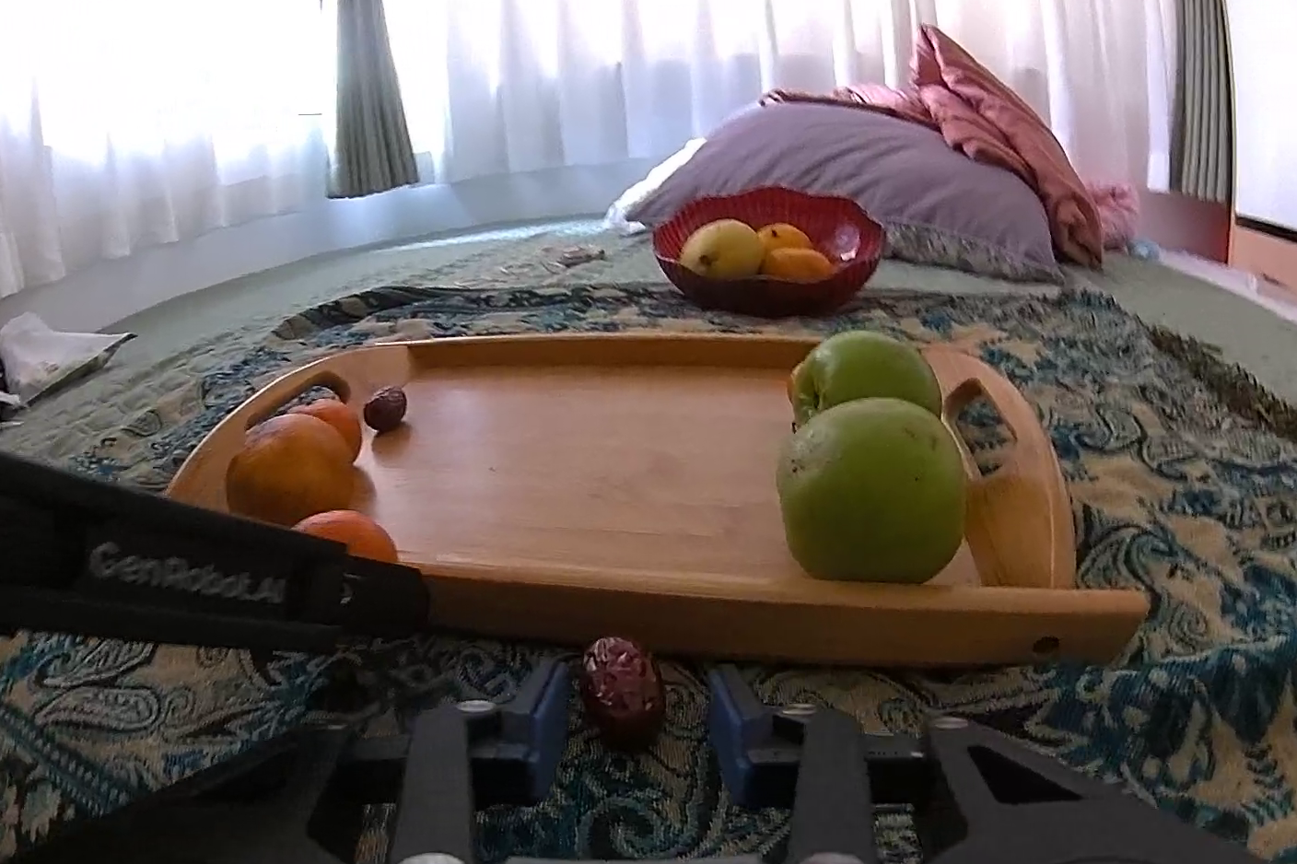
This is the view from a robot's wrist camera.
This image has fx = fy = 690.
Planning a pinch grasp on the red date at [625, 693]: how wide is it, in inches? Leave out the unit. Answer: 0.8
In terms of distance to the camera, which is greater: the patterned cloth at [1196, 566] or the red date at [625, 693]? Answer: patterned cloth
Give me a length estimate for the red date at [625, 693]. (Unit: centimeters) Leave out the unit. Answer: 2.9
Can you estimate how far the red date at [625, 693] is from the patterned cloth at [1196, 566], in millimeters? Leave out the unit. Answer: 210
